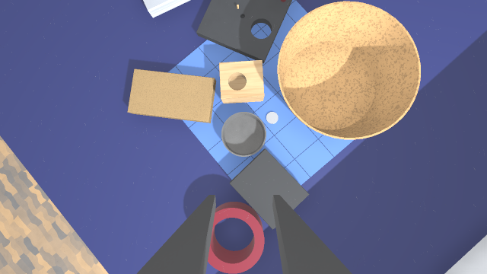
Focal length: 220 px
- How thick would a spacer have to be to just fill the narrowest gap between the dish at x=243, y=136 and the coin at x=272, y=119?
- 1.3 cm
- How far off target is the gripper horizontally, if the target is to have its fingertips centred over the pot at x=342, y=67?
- 21.7 cm
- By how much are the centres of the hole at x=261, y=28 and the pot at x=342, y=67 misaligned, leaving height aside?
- 17.1 cm
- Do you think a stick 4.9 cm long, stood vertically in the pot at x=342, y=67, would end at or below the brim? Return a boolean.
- true
